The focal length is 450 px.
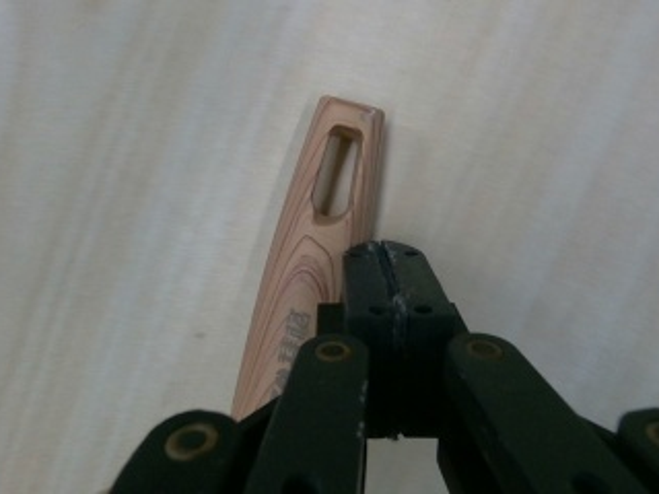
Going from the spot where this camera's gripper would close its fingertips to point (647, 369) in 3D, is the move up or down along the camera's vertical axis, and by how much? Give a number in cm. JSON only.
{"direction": "down", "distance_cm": 2.5}

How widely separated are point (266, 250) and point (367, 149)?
0.120ft

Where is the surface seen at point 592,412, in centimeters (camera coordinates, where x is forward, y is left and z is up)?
(11.5, -6.9, -4.4)

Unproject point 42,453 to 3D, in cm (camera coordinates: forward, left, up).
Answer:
(12.8, 8.2, -5.9)

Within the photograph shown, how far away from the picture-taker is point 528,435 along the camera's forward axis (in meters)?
0.052

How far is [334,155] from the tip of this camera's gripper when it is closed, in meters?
0.033

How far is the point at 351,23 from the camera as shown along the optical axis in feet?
0.366

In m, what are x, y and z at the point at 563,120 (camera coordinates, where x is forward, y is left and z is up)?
(0.110, -0.059, 0.032)

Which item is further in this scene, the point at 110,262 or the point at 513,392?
the point at 110,262

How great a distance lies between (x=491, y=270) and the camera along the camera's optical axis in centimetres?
11.4

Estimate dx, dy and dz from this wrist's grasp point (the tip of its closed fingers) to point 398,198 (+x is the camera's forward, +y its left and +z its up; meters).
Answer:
(0.002, -0.004, 0.019)

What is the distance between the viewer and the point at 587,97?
109mm

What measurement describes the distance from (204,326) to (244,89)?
0.208 feet

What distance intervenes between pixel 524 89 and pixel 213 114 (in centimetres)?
7.9

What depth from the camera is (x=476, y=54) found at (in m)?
0.110

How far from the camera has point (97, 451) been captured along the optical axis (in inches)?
5.00

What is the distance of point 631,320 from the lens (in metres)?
0.112

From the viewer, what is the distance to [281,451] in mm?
51

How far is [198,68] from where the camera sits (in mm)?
116

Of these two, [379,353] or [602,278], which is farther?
[602,278]

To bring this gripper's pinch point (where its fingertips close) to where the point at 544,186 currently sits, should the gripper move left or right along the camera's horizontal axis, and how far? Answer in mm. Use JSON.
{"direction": "right", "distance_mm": 41}

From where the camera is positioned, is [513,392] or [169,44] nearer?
[513,392]

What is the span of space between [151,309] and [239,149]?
0.050 metres

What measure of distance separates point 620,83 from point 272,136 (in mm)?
88
